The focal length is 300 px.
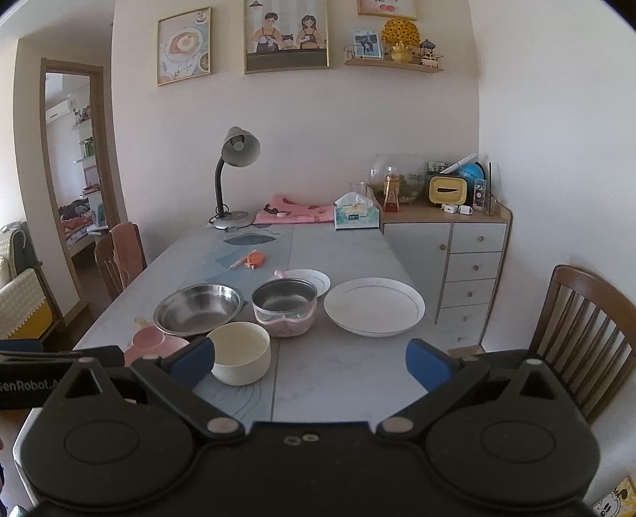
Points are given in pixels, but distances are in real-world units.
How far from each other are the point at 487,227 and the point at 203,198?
129.6 centimetres

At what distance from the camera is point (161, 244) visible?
4.736 feet

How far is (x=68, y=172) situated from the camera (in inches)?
102.91

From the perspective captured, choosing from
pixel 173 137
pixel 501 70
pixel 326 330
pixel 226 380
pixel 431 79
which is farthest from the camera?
pixel 173 137

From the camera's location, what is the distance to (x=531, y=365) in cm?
7.2

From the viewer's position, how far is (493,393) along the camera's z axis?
2.82 inches

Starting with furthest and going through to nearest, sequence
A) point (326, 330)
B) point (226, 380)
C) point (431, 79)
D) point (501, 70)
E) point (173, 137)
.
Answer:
1. point (173, 137)
2. point (431, 79)
3. point (501, 70)
4. point (326, 330)
5. point (226, 380)

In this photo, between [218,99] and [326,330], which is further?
[218,99]

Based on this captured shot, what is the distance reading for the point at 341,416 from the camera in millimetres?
375

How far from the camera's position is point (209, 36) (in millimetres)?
973

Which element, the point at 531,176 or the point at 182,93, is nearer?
the point at 531,176

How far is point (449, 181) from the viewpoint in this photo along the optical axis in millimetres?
1143

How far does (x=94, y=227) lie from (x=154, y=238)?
218.7 centimetres

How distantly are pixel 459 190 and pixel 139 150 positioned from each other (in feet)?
5.05

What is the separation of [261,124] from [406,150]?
2.205ft

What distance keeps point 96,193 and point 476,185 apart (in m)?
3.52

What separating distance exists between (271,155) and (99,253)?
879 mm

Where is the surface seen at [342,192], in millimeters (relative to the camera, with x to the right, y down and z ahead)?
(141, -370, 1347)

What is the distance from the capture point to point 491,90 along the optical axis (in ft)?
3.21

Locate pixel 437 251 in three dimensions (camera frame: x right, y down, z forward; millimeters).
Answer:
(501, -78, 1115)

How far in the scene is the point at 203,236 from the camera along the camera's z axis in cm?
109.1

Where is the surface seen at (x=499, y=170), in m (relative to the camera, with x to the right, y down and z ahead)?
(0.851, -0.459, 1.095)

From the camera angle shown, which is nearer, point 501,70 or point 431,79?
point 501,70
